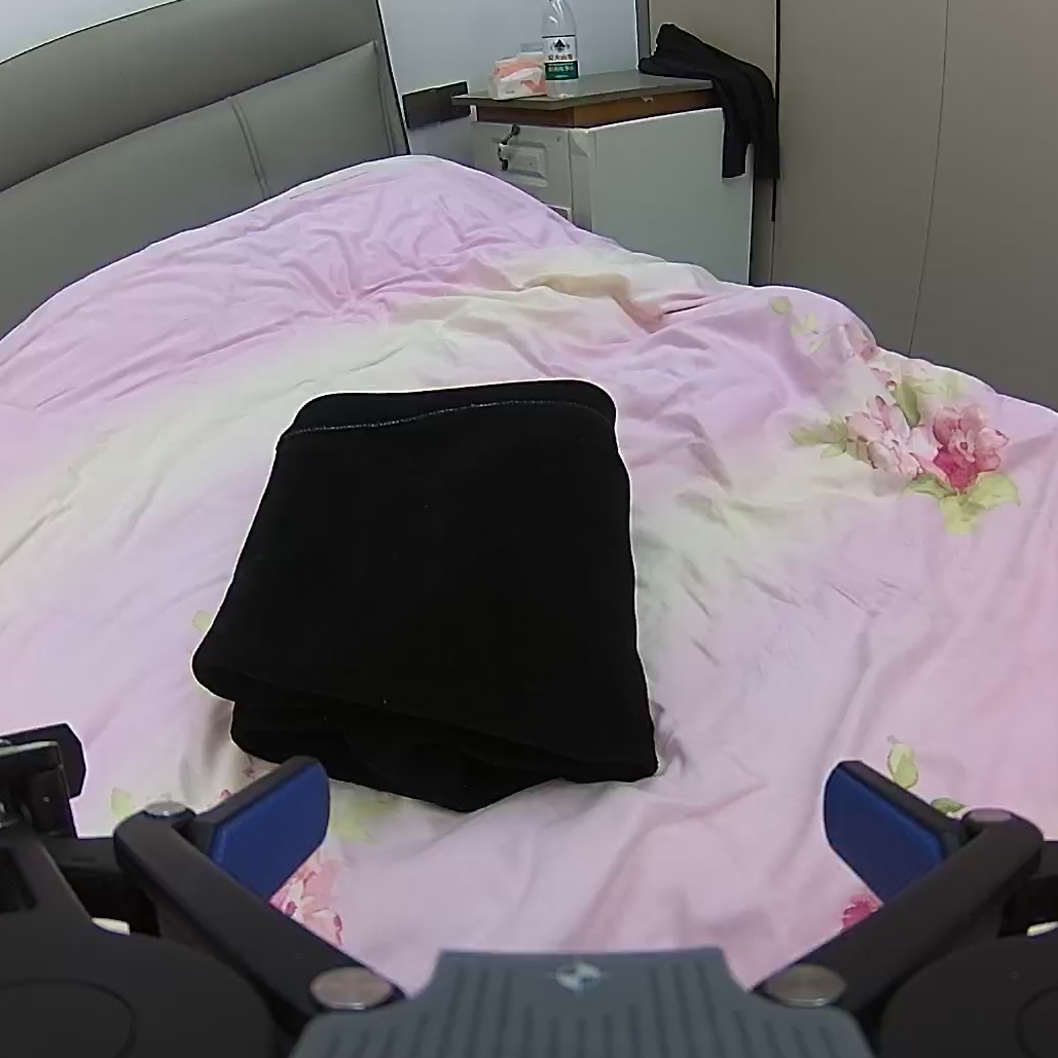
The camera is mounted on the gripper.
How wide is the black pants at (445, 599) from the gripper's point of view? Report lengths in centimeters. I'd estimate 25.0cm.
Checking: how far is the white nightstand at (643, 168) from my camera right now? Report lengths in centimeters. 142.1cm.
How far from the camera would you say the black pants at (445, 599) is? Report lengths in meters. 0.421m.
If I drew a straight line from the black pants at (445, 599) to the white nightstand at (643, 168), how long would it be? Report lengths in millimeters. Estimated: 1337mm.
